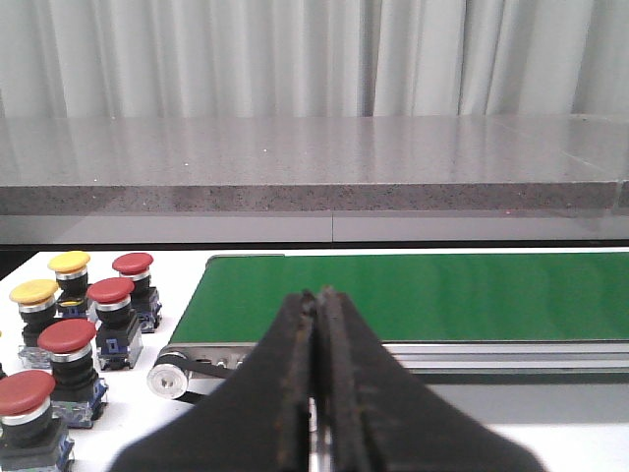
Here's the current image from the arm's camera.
Give an estimate of the distance between the spot at 6,50 and the bench at 107,433. Give it in cm. Just the number.
Answer: 107.7
How far away does the spot at 523,51 sit from the point where this was shot (cm)? Just the number.
Answer: 108.9
depth of the spot at 121,108
Give it in cm. Just the number.
Answer: 116.9
